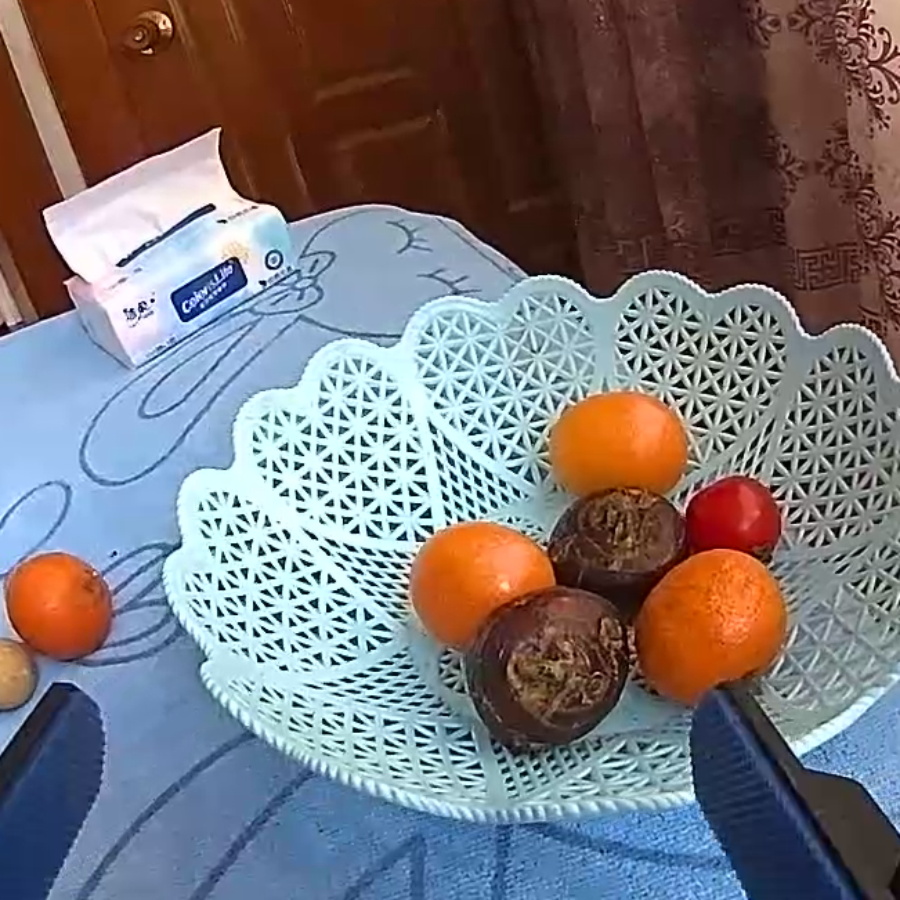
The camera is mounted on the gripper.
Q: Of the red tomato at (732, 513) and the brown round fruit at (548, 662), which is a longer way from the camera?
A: The red tomato.
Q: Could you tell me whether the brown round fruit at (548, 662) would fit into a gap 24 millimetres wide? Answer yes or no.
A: No.
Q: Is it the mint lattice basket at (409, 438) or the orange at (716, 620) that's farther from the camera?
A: The mint lattice basket.
